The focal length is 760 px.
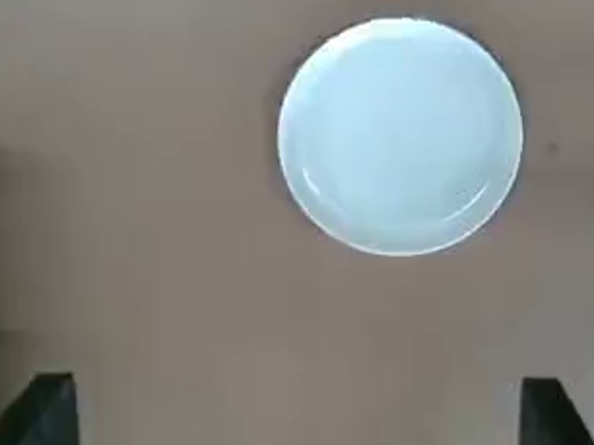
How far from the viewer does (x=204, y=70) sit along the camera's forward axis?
583 millimetres

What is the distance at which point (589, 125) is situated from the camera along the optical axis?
56.8cm

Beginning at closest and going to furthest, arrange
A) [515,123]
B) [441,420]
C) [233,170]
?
[515,123]
[233,170]
[441,420]

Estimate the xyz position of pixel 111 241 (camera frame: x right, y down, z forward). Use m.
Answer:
(-0.152, 0.015, 0.638)

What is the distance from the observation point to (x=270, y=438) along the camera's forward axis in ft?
2.24

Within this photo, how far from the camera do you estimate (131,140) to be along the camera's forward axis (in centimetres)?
60.7

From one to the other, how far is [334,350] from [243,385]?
0.283ft

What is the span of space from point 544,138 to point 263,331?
0.28m

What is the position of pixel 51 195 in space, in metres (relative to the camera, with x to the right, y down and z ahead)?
(-0.200, -0.023, 0.629)

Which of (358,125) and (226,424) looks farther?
(226,424)

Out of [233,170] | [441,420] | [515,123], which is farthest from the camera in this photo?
[441,420]

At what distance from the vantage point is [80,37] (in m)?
0.58

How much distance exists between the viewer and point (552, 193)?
58.8 centimetres

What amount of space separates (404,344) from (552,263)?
14.0 cm

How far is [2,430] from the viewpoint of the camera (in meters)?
0.12

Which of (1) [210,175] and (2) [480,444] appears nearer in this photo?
(1) [210,175]

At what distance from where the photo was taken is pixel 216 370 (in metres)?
0.67

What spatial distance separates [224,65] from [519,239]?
0.896 feet

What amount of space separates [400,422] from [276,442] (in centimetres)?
11.0

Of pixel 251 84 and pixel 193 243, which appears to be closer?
pixel 251 84

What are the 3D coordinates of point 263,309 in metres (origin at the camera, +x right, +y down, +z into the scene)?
(-0.028, 0.072, 0.644)

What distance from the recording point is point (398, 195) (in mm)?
591

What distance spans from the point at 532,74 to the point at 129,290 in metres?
0.37
